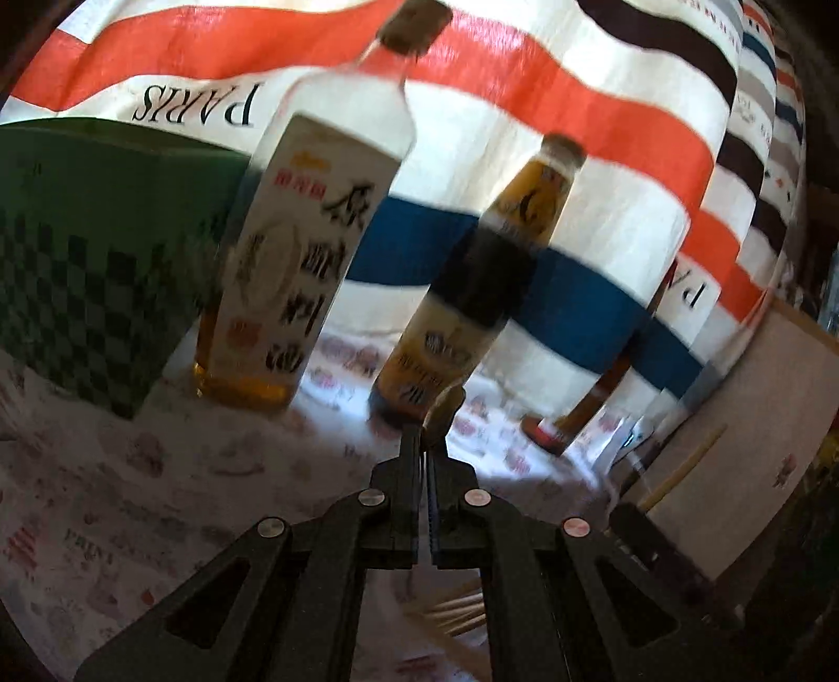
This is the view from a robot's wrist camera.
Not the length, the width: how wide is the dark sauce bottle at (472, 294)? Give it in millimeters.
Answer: 57
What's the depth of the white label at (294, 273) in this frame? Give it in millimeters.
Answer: 142
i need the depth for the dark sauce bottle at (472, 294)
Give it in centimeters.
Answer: 20.2
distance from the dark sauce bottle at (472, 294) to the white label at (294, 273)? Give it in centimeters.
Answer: 11.1
